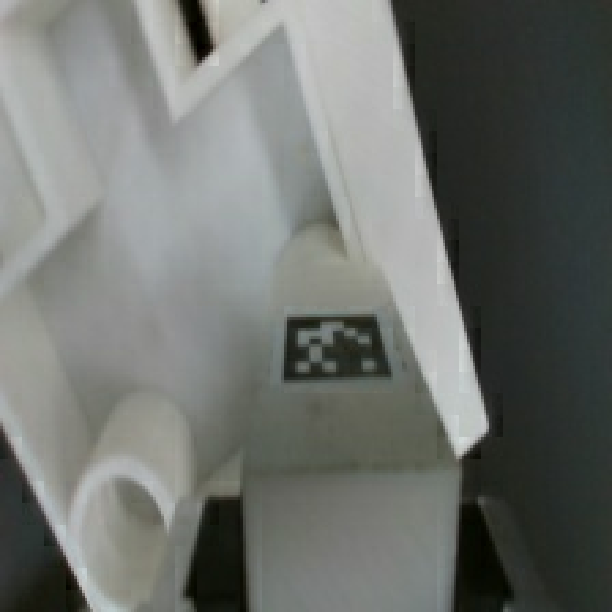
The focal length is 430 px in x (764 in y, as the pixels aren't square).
depth to the surface at (x=211, y=255):
144 mm
the surface at (x=509, y=56) to the surface at (x=504, y=72) straight line:
3 mm
depth of the surface at (x=80, y=528):
129 mm
spatial distance the surface at (x=370, y=493) to the surface at (x=80, y=528):
105 mm
depth order the surface at (x=356, y=184) vs the surface at (x=509, y=56) - farther:
the surface at (x=509, y=56)
